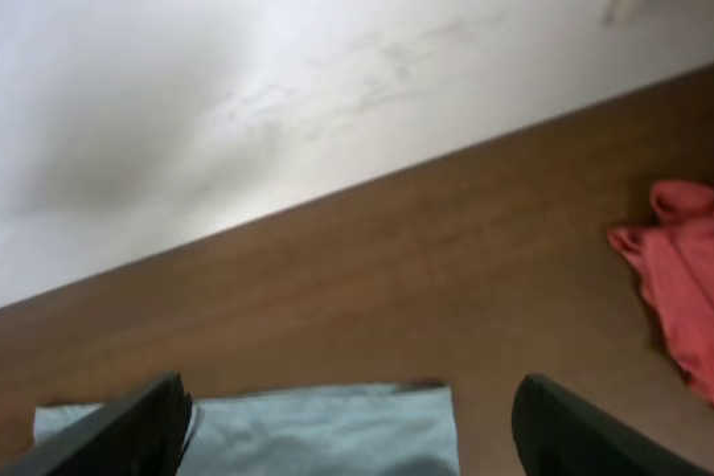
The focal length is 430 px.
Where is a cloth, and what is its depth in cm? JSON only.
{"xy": [351, 430], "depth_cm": 43.3}
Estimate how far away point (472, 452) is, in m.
0.403
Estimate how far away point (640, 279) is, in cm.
42.3
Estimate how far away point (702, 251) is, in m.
0.389
